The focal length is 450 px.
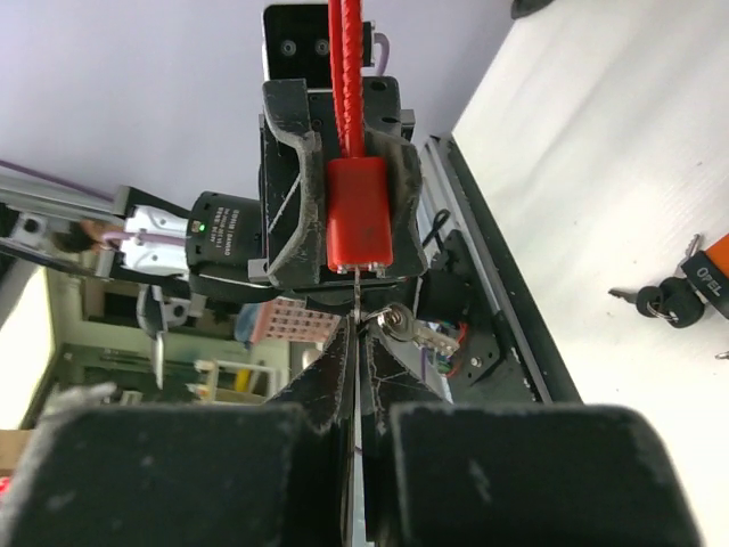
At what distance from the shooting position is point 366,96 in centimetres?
20.5

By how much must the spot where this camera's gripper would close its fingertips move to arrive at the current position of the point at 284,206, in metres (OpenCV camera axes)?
(-0.028, -0.043, 0.019)

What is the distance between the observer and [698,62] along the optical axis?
0.32m

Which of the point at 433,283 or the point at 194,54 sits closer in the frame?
the point at 433,283

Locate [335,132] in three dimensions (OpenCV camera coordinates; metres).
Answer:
(-0.014, -0.067, 0.209)

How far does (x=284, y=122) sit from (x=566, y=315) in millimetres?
313

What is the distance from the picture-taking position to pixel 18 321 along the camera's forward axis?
3674mm

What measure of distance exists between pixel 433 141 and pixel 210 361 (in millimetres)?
4094

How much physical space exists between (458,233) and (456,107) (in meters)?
0.24

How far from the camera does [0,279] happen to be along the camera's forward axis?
3608 mm

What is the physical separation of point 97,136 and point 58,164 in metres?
0.09

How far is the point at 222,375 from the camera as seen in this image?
4.33m

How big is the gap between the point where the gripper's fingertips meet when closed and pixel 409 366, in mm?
500

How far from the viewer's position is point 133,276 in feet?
1.44

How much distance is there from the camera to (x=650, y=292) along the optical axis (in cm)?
31.0

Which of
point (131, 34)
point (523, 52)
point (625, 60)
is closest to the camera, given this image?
point (625, 60)

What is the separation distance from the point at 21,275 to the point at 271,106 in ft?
14.88

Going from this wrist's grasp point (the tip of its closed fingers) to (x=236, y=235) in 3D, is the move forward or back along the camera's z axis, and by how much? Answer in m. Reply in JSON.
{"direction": "forward", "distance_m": 0.122}

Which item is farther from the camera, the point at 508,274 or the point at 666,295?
the point at 508,274

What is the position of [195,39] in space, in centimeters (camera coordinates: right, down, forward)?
(-22.1, -30.8, 57.7)

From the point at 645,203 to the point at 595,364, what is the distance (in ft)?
0.43

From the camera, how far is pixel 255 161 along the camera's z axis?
0.72 m

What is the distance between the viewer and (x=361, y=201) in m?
0.12

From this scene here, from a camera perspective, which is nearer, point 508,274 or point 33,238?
point 508,274

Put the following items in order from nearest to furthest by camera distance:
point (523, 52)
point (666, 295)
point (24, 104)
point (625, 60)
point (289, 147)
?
point (289, 147) < point (666, 295) < point (625, 60) < point (523, 52) < point (24, 104)

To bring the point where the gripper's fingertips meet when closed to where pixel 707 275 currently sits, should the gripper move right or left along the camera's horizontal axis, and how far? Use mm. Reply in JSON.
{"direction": "right", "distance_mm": 209}

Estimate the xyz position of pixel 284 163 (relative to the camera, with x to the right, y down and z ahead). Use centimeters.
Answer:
(-3.6, -5.0, 19.9)
